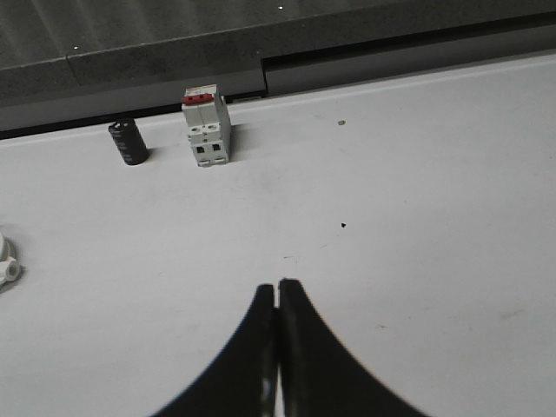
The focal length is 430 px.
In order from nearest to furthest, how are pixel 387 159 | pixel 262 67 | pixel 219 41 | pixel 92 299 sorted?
pixel 92 299 → pixel 387 159 → pixel 219 41 → pixel 262 67

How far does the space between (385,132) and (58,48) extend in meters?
0.411

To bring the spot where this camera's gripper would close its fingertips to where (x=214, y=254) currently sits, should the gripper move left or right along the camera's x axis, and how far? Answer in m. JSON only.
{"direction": "left", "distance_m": 0.055}

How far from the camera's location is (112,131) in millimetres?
467

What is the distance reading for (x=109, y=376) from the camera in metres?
0.296

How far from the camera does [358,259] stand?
1.110ft

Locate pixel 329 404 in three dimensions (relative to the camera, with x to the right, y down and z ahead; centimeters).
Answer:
(0.8, 3.0, 6.2)

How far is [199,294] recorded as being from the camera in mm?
338

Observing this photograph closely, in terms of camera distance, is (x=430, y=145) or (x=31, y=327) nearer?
(x=31, y=327)

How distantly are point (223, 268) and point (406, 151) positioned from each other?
0.722 ft

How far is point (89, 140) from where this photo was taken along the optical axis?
1.819 ft

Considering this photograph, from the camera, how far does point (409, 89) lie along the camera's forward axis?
52.3cm

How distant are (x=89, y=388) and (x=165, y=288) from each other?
8.7 cm

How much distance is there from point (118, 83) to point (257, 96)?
178 mm

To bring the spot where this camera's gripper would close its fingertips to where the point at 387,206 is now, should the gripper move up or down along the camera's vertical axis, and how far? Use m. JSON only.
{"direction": "up", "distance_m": 0.025}

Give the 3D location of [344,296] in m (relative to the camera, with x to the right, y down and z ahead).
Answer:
(0.051, 0.072, 0.314)

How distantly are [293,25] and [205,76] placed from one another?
13.1 cm

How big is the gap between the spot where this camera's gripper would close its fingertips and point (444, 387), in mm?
187

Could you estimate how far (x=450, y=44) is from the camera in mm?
532

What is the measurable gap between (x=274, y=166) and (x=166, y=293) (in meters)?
0.176

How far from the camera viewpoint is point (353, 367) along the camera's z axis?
0.242ft

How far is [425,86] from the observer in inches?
20.64

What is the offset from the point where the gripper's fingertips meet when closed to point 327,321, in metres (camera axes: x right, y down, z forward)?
(0.033, 0.055, 0.185)

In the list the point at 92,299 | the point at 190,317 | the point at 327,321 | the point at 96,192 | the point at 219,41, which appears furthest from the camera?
the point at 219,41

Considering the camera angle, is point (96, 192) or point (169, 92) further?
point (169, 92)

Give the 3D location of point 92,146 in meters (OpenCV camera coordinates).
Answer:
(-0.230, -0.066, 0.542)

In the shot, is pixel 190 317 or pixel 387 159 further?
pixel 387 159
